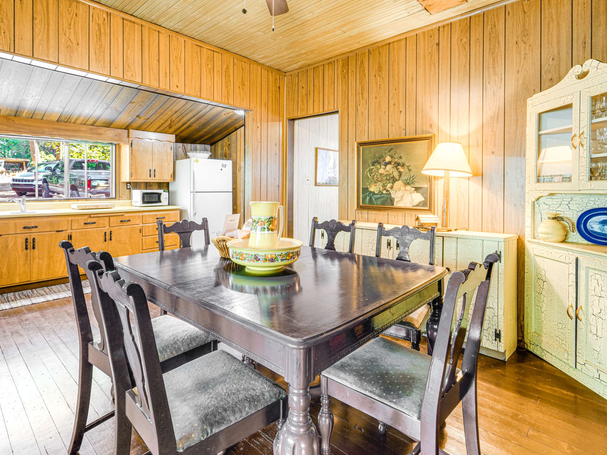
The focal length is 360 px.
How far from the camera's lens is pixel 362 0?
2904 mm

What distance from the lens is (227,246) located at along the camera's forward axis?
184 centimetres

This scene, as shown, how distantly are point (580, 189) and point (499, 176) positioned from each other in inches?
29.5

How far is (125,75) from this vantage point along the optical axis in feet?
10.4

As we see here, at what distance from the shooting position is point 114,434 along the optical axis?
5.78 feet

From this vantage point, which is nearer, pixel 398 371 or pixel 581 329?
pixel 398 371

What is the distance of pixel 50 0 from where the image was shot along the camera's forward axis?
8.92 feet

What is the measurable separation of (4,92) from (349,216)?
13.5 ft

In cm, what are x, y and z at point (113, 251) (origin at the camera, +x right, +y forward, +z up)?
(-256, 482, -32)

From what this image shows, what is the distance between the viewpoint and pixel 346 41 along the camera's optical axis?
145 inches

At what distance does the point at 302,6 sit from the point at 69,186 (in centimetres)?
417

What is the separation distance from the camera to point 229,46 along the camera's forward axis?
151 inches

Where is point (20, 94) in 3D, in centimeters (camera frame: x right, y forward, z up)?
(-326, 406, 153)

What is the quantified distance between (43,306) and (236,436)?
344 cm

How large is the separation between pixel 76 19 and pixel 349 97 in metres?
2.63

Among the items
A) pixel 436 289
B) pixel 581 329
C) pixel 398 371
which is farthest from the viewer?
pixel 581 329

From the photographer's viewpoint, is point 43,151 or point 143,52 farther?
point 43,151

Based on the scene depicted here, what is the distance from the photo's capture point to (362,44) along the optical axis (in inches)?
147

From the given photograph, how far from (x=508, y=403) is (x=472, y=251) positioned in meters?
1.05

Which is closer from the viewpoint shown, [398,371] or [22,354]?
[398,371]

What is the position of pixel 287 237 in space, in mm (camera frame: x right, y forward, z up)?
(-217, 4746, -122)

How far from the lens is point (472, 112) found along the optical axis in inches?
122

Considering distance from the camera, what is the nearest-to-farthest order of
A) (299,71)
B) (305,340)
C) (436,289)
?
(305,340) → (436,289) → (299,71)
